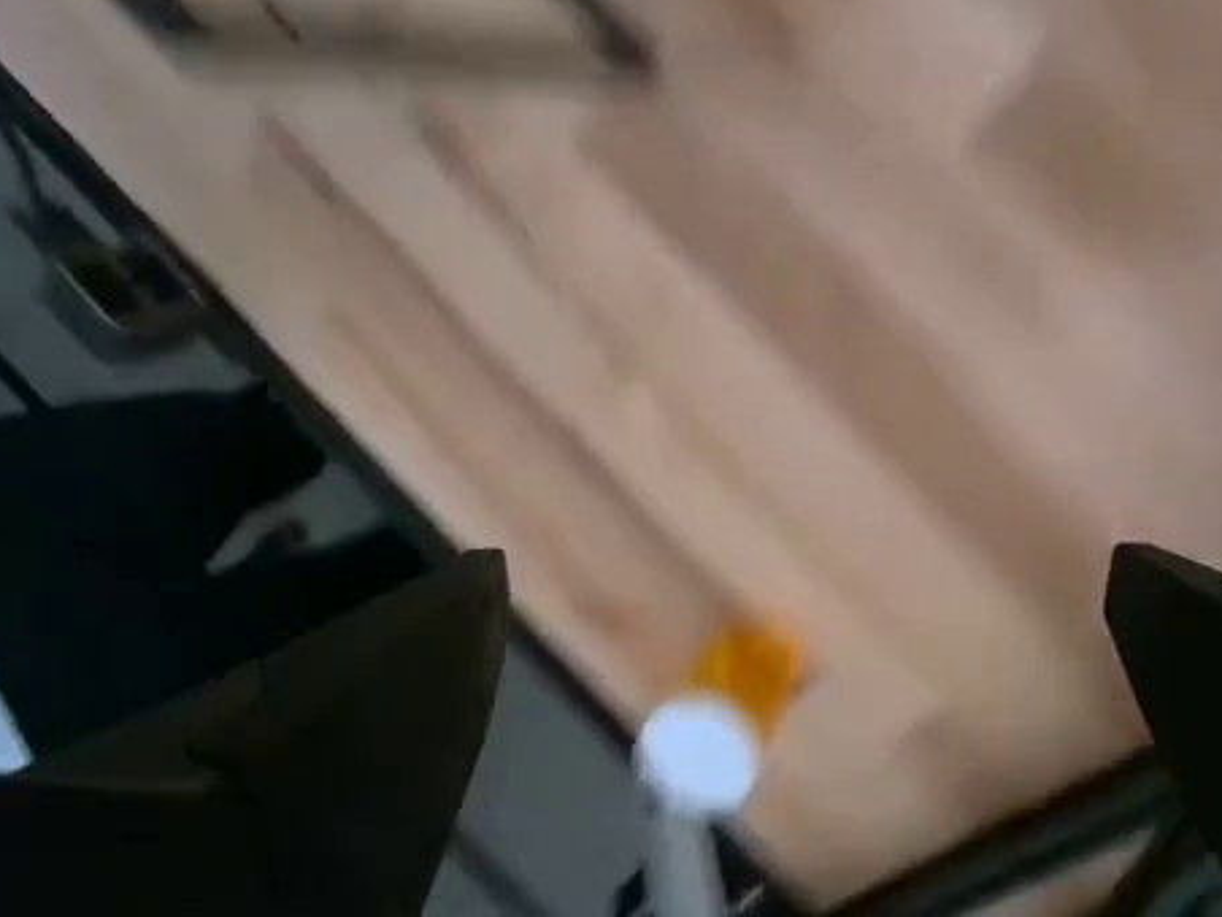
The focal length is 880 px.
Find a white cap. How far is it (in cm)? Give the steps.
Position in the image: (696, 756)
Edge pixels: (636, 754), (758, 754)
Size in the image = 758 - 636 = 122 px
Real size ≈ 4.4 cm
Distance = focal length × real size / size in the image = 880 × 4.4 / 122 = 31.7 cm
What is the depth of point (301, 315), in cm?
40.2
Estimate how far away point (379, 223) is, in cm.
37.1
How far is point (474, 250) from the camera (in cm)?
35.8
